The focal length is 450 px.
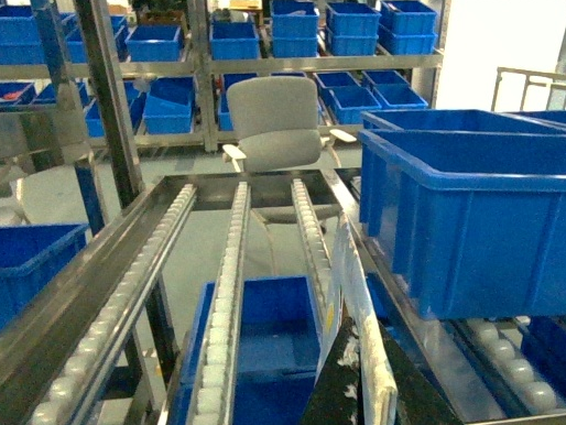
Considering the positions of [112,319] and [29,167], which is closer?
[112,319]

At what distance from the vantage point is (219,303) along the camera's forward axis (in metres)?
0.601

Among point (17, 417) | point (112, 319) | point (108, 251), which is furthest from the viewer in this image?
point (108, 251)

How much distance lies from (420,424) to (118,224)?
876mm

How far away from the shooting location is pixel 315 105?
6.278 ft

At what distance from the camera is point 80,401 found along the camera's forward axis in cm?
46.1

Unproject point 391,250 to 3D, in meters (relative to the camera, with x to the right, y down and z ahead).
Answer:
(0.155, 0.054, 0.626)

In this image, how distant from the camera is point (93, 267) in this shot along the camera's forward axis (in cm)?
70.6

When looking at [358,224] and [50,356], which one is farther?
[358,224]

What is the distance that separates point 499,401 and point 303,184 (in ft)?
2.734

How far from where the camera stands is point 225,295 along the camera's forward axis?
623 millimetres

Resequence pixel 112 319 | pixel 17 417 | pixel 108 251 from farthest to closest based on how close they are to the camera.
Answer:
pixel 108 251
pixel 112 319
pixel 17 417

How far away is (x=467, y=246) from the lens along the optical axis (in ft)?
1.517

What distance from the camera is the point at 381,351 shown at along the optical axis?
0.245ft

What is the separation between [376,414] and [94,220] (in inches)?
44.69

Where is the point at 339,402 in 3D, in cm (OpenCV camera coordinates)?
(0.9, 3.0, 6.9)

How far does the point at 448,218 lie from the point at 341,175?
73.6cm

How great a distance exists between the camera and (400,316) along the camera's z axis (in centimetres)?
54.6

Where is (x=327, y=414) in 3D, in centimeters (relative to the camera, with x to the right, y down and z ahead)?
(0.7, 3.1, 6.6)

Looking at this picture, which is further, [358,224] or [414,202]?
[358,224]

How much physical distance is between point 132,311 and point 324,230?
52.7cm

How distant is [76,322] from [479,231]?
0.498m

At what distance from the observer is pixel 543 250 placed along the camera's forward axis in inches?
17.65
